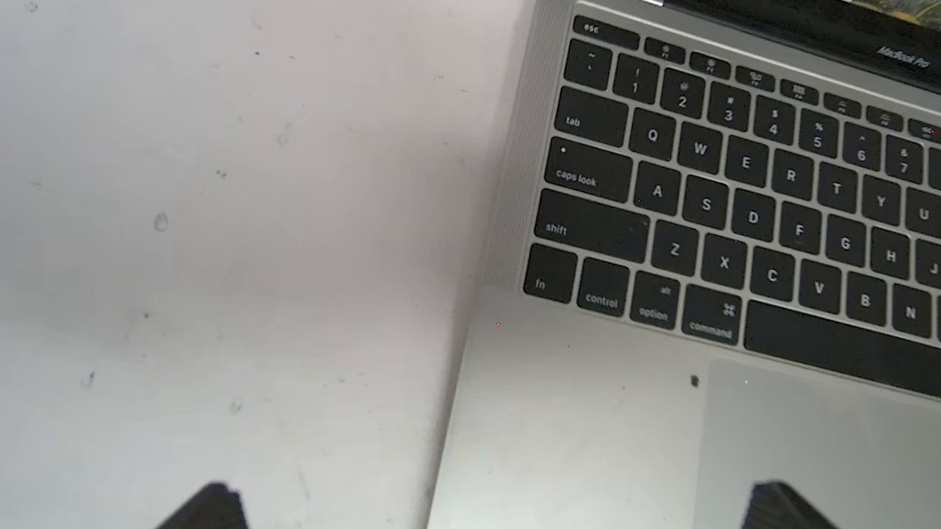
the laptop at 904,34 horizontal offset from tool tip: 165 millimeters right.
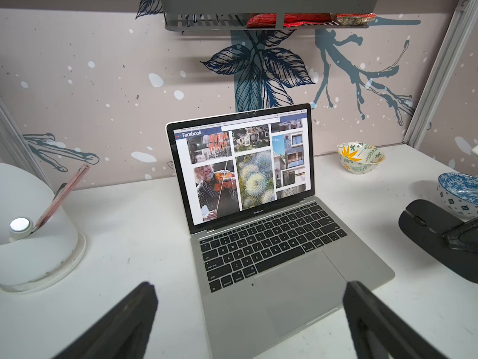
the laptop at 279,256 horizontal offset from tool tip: 52 millimeters right.
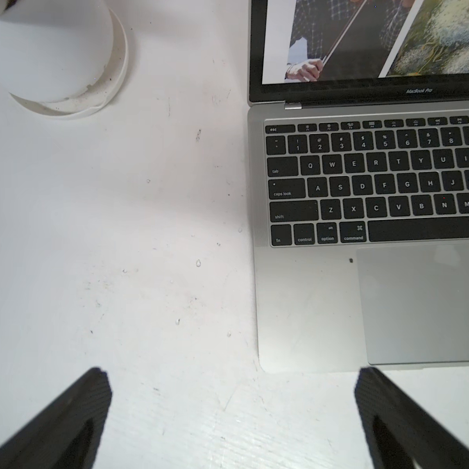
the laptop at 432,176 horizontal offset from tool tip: 171 millimeters right.
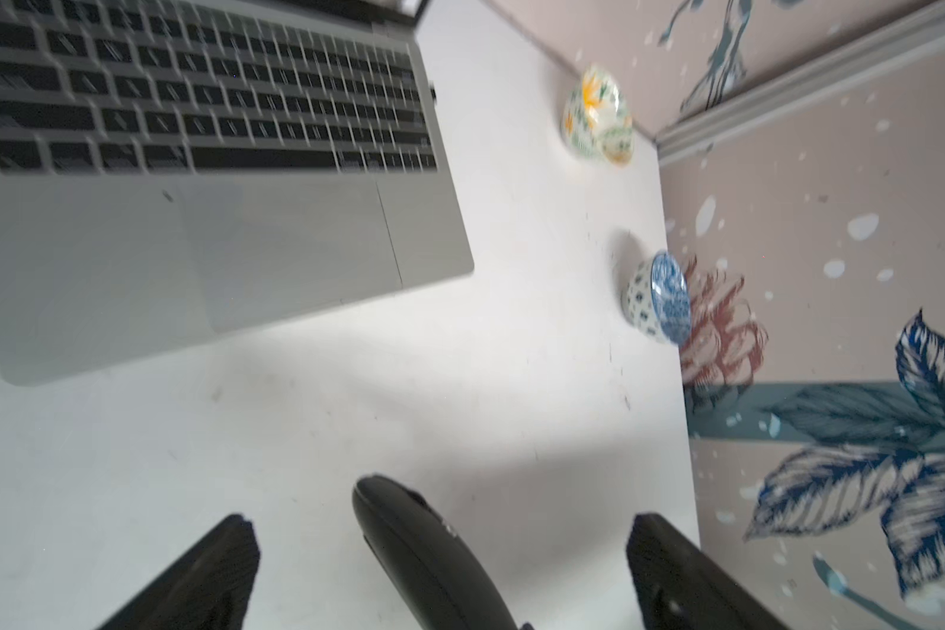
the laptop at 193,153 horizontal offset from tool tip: 151 millimeters left.
